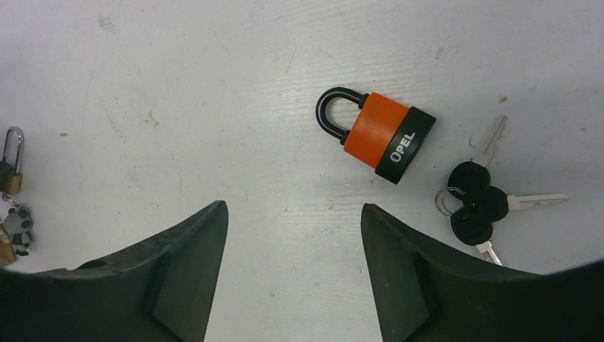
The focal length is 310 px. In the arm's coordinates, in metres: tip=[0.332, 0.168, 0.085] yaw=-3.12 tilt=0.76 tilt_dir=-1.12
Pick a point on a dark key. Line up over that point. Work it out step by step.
Dark key: at (472, 228)
Spot straight below the gripper: (336, 176)
Gap right in the image ≈ 0.089 m
Gap up in the image ≈ -0.025 m
Image right, in the arm's axes = (cos(yaw), sin(yaw)) = (cos(-3.12), sin(-3.12)) = (-1.000, -0.022)
Image up, in the arm's axes = (-sin(yaw), cos(yaw)) = (0.022, -1.000)
Move = gap right · image right + gap up · image up = 0.089 · (-1.000, -0.022) + (-0.025) · (0.022, -1.000) = (-0.090, 0.023) m
Goal = tip + move = (0.332, 0.168) + (-0.090, 0.023) = (0.242, 0.191) m
Distance to move = √((-0.090)² + 0.023²) = 0.093 m
Already lined up (within 0.02 m)? 0.093 ≥ 0.02, so no
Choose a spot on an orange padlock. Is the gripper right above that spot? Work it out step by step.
Orange padlock: at (384, 138)
Spot straight below the gripper: (336, 176)
Gap right in the image ≈ 0.035 m
Gap up in the image ≈ 0.030 m
Image right, in the arm's axes = (cos(yaw), sin(yaw)) = (cos(-3.12), sin(-3.12)) = (-1.000, -0.022)
Image up, in the arm's axes = (-sin(yaw), cos(yaw)) = (0.022, -1.000)
Move = gap right · image right + gap up · image up = 0.035 · (-1.000, -0.022) + 0.030 · (0.022, -1.000) = (-0.034, -0.031) m
Goal = tip + move = (0.332, 0.168) + (-0.034, -0.031) = (0.298, 0.137) m
Distance to move = √((-0.034)² + (-0.031)²) = 0.046 m
Lined up (within 0.02 m)? 0.046 ≥ 0.02, so no
